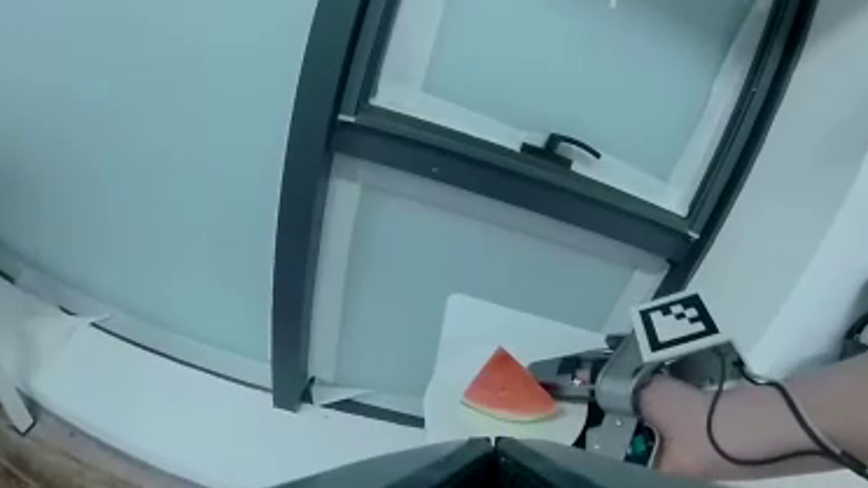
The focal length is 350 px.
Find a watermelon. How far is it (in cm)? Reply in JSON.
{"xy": [507, 388], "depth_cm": 29.3}
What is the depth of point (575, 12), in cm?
60.7
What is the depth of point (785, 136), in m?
0.589
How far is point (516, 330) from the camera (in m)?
0.488
